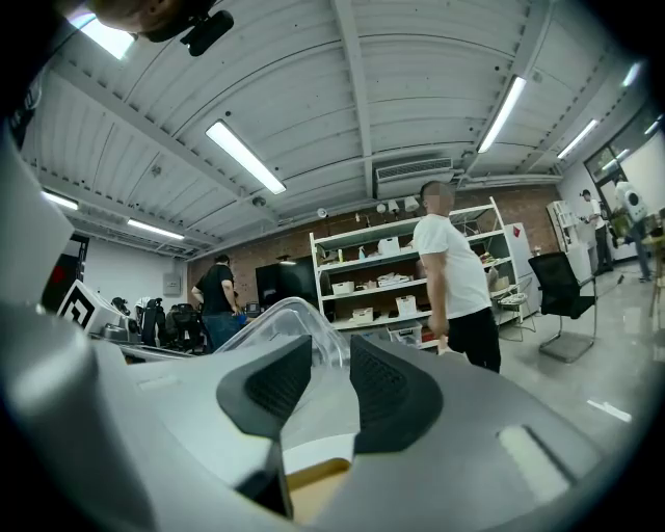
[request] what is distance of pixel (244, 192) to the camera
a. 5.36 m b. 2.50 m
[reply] b. 2.50 m
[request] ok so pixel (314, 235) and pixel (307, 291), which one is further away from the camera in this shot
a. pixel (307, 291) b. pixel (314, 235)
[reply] b. pixel (314, 235)
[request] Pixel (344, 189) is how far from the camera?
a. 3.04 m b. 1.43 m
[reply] a. 3.04 m
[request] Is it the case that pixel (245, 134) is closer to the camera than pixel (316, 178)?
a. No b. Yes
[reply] b. Yes
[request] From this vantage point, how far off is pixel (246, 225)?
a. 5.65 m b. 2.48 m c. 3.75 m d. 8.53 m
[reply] c. 3.75 m
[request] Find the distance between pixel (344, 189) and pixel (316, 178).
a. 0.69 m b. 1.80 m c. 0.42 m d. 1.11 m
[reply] a. 0.69 m
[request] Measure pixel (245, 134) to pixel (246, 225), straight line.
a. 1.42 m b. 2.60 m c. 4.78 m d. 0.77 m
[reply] b. 2.60 m
